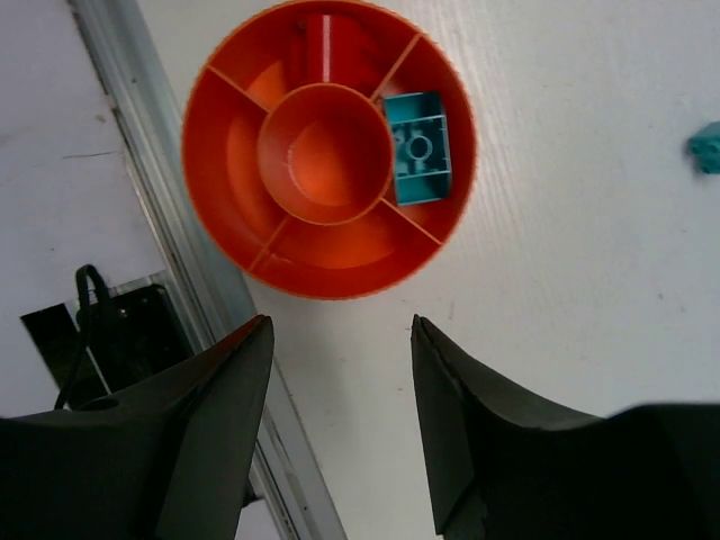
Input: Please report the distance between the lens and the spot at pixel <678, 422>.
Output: Approximately 1.3 inches.
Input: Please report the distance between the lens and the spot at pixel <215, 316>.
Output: Approximately 13.4 inches.
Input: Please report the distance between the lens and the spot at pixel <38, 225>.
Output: Approximately 12.5 inches.
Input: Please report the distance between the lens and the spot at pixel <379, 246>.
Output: Approximately 11.2 inches.
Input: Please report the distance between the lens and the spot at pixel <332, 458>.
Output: Approximately 14.4 inches.
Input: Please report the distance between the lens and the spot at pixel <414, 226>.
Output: Approximately 9.1 inches.
